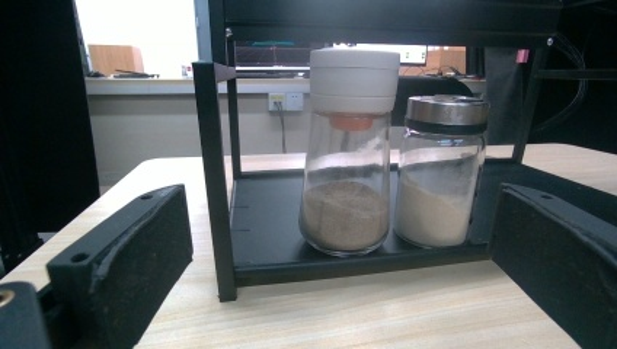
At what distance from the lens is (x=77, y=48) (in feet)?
3.67

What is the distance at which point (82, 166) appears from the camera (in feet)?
3.98

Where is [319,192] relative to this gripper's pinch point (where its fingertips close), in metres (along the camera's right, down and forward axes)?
(-0.001, 0.006, 0.129)

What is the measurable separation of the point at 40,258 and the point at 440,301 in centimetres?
34.1

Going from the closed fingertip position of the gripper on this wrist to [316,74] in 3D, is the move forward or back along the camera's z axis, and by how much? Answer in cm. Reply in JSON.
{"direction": "forward", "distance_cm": 10.2}

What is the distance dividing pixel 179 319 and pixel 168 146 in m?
1.53

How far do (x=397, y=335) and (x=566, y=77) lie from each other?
0.42m

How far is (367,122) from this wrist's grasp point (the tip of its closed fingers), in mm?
118

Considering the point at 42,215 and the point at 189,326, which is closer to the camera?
the point at 189,326

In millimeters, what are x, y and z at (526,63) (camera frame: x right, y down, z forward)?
(960, -497, 1384)

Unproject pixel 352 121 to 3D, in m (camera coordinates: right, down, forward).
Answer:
(0.030, -0.037, 0.215)

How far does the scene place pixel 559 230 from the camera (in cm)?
7.0

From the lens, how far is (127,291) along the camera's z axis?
0.07 metres

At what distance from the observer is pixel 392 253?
0.25 m

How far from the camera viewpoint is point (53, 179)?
3.913 ft

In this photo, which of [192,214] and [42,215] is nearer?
[192,214]

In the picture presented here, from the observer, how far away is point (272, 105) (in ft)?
5.33

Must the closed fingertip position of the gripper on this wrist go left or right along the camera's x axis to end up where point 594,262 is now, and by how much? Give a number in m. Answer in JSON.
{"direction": "right", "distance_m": 0.046}

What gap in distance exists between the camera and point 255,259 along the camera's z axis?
0.25m

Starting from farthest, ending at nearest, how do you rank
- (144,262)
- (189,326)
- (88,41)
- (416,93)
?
1. (88,41)
2. (416,93)
3. (189,326)
4. (144,262)

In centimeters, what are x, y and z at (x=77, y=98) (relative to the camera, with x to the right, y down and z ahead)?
(-84.9, -28.6, 115.6)

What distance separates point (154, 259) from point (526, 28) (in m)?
0.49

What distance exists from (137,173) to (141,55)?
12.074 ft

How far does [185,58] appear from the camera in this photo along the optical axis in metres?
3.31

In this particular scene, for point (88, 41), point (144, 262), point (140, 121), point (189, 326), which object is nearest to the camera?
point (144, 262)

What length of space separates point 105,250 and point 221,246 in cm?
15.6
